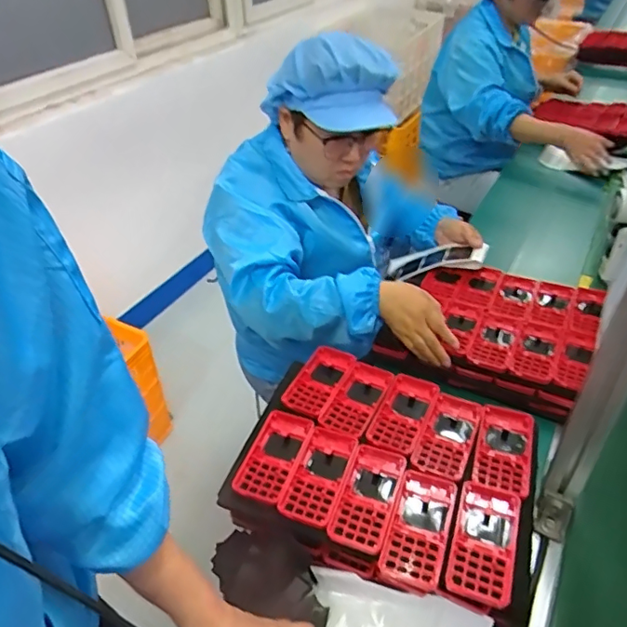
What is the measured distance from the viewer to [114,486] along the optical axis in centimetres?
42.0

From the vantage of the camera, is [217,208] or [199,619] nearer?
[199,619]

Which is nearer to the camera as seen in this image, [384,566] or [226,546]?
[384,566]

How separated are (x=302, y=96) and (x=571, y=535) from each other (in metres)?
0.787

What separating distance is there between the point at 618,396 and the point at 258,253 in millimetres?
561

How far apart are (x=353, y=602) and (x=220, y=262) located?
0.596 m

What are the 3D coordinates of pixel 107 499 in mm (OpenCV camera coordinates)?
(-164, 147, 417)

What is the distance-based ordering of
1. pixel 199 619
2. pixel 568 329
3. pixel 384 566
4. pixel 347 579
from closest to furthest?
pixel 199 619 < pixel 384 566 < pixel 347 579 < pixel 568 329

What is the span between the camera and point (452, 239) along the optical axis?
1.068 m

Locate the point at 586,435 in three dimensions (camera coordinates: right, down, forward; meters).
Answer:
(0.340, 0.152, 0.655)

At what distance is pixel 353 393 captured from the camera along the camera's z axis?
77.1 centimetres

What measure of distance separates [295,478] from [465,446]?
0.716 ft

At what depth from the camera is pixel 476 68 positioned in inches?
66.00

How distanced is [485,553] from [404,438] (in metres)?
0.171

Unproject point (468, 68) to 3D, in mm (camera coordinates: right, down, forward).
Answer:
(501, -792, 1701)

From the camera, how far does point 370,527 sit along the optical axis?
1.951 feet

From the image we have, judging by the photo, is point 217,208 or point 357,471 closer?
point 357,471

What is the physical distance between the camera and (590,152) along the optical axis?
1.538 meters

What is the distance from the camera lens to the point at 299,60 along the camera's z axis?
839mm

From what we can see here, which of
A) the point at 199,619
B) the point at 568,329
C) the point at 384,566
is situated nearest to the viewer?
the point at 199,619

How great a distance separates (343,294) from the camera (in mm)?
826

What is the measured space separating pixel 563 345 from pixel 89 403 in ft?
2.400

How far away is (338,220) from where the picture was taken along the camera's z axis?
1016mm
